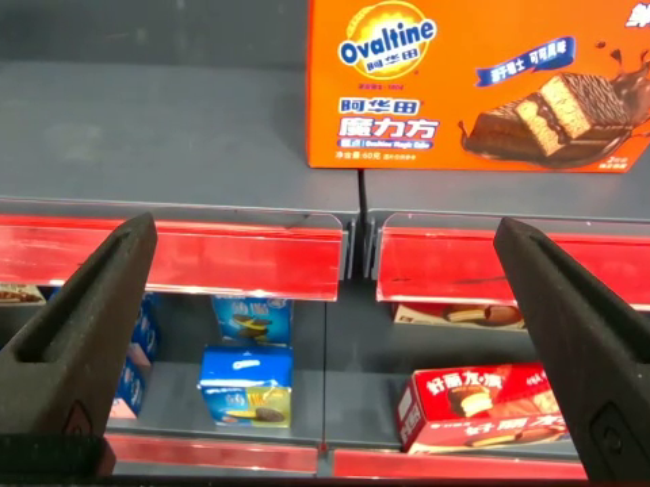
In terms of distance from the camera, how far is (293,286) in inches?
9.48

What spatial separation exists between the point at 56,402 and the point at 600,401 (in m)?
0.096

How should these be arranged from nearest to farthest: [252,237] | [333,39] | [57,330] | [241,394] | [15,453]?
[15,453] < [57,330] < [333,39] < [252,237] < [241,394]

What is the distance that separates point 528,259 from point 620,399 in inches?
1.54

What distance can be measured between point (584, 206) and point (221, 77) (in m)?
0.240

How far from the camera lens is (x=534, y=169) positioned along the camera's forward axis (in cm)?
25.2

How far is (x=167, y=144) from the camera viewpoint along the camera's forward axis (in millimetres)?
258

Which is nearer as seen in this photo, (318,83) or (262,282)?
(318,83)

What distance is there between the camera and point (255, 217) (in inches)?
8.98

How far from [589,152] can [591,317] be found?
0.615 feet

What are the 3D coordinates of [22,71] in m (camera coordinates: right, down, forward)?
(-0.220, -0.126, 0.305)

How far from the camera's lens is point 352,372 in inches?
23.69

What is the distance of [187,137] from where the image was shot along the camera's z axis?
0.862ft

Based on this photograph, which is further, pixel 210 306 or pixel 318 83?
pixel 210 306

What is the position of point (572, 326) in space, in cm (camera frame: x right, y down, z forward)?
(5.1, 1.7, 9.4)

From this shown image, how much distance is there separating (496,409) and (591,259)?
29.8 centimetres

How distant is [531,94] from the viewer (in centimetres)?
21.5

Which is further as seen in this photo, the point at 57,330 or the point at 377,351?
the point at 377,351

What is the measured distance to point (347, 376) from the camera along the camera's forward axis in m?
0.597

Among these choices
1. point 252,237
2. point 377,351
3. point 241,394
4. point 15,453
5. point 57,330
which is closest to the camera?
point 15,453

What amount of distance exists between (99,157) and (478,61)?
0.681ft

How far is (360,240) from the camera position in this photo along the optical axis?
0.238m

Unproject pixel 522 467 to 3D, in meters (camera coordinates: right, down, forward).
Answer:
(0.237, 0.271, 0.546)
